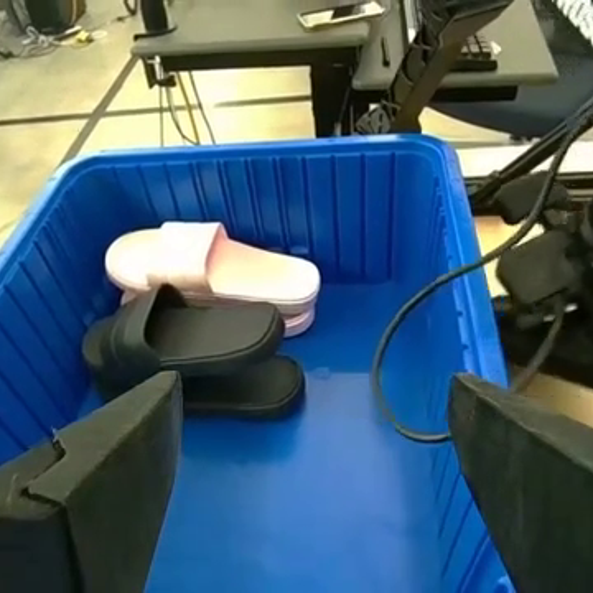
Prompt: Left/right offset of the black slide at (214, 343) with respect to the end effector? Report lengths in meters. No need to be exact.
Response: left: 0.06m

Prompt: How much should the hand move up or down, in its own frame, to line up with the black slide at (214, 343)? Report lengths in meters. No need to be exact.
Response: down: 0.17m

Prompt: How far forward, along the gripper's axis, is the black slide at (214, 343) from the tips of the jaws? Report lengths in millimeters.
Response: 388mm

